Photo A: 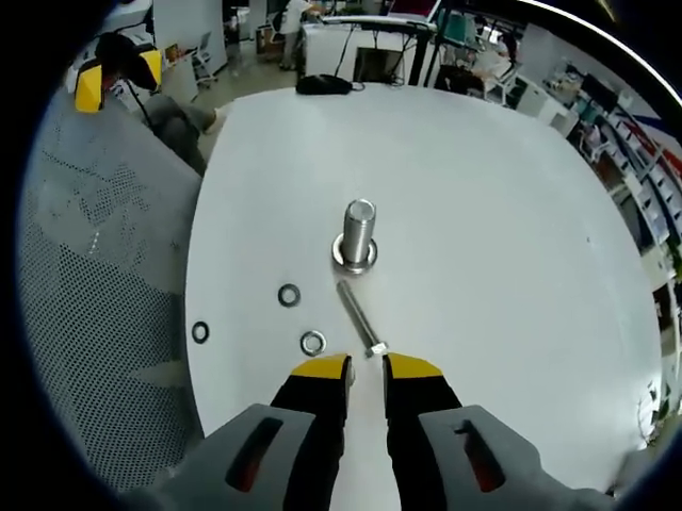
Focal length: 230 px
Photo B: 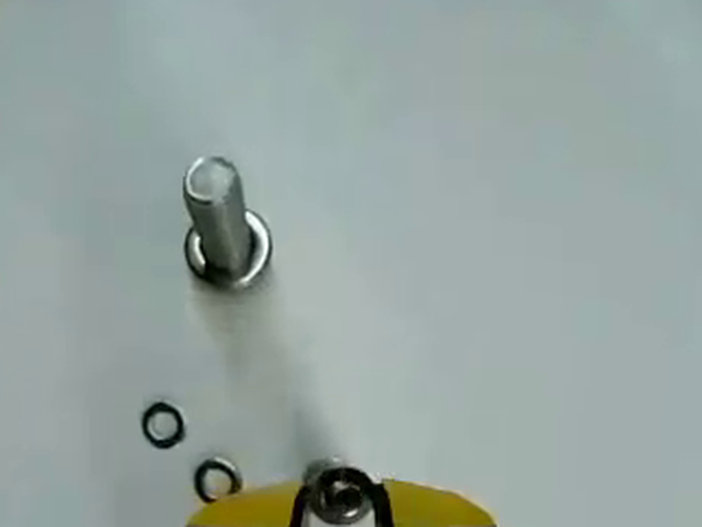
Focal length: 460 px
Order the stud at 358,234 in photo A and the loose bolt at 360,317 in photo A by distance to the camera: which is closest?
The stud is closer to the camera.

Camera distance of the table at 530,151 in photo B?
Roughly 9.9 in from the viewpoint.

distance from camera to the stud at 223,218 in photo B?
Close to 5.8 in.

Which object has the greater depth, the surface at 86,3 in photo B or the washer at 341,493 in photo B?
The surface at 86,3 in photo B sits farther back.

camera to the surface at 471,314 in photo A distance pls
I'd estimate 6.9 in.

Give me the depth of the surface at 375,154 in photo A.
Depth: 10.4 in.

